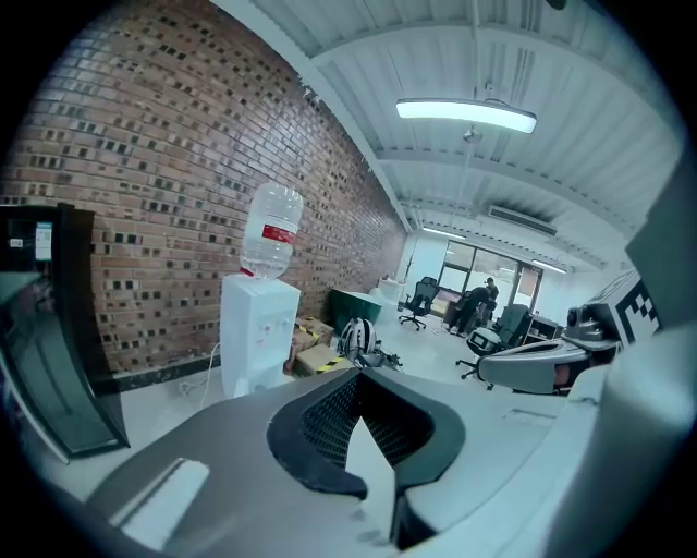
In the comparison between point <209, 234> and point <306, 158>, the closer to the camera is point <209, 234>.
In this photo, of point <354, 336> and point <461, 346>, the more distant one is point <461, 346>.
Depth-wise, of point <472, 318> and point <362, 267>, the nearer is point <362, 267>.
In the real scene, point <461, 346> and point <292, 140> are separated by 13 feet, point to point.
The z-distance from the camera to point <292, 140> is 3 feet.
